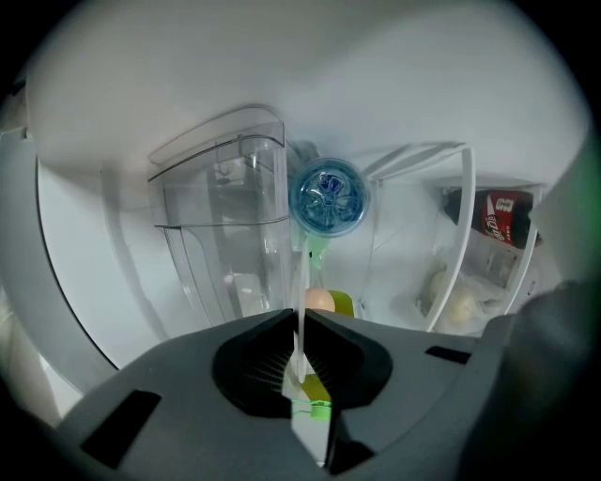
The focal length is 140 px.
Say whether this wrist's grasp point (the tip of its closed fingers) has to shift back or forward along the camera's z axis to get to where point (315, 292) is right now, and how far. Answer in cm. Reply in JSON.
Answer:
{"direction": "forward", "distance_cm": 2.9}

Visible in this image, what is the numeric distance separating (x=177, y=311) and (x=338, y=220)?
232 millimetres

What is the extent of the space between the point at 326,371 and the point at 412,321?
44.9cm

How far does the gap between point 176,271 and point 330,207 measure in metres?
0.203

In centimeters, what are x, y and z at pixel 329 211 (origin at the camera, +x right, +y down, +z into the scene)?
(2.6, -2.6, 12.1)

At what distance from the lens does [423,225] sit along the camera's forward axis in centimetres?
33.7

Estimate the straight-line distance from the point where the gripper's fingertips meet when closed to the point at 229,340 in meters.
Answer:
0.067

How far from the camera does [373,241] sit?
384 millimetres

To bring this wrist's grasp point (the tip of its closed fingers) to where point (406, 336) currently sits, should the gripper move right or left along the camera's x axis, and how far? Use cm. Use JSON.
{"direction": "right", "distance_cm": 4.5}

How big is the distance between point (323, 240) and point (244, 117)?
0.183 meters

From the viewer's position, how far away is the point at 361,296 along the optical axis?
444 millimetres

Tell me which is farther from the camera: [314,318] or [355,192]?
[355,192]

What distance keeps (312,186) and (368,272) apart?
391 millimetres

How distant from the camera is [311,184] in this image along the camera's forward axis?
116 mm

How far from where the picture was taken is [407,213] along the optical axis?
339 millimetres

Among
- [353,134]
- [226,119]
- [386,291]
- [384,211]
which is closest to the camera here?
[226,119]

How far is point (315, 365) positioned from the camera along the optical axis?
0.084 meters

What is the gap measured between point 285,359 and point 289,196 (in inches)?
5.21

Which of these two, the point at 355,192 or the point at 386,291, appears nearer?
the point at 355,192

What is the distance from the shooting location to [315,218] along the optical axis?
124 mm

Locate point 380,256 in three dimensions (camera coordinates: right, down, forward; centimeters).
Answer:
(24.6, 4.7, 39.2)

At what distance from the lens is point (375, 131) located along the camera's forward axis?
9.5 cm

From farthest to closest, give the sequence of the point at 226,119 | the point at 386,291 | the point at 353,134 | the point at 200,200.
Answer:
the point at 386,291 → the point at 200,200 → the point at 353,134 → the point at 226,119

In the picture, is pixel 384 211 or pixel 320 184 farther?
pixel 384 211

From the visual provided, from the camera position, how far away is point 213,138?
87 millimetres

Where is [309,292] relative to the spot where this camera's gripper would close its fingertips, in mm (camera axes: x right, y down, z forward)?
(2, -2, 27)

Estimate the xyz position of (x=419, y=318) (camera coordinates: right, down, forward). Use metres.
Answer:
(0.378, 0.242, 0.335)
